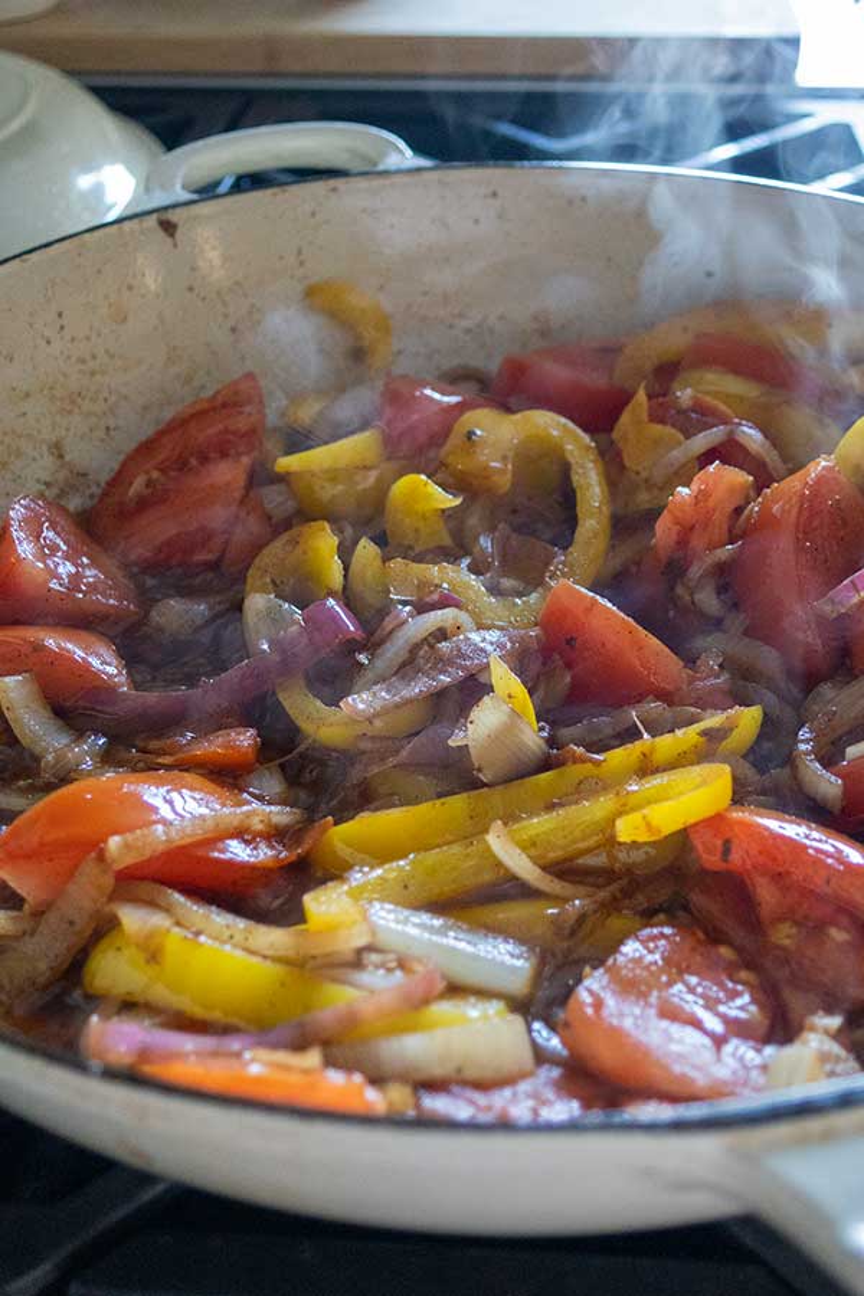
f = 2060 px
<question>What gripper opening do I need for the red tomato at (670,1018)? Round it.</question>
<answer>3cm.</answer>
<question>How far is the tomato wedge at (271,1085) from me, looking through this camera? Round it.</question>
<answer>32cm.</answer>
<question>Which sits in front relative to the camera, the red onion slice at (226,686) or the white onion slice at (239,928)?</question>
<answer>The white onion slice.</answer>
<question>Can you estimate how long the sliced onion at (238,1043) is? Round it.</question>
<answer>6cm.</answer>
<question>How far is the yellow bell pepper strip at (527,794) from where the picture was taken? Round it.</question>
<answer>40cm.</answer>
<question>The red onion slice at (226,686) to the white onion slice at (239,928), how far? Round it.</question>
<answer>8cm.</answer>
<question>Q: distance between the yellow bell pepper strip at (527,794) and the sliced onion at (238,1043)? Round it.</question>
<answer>9cm.</answer>
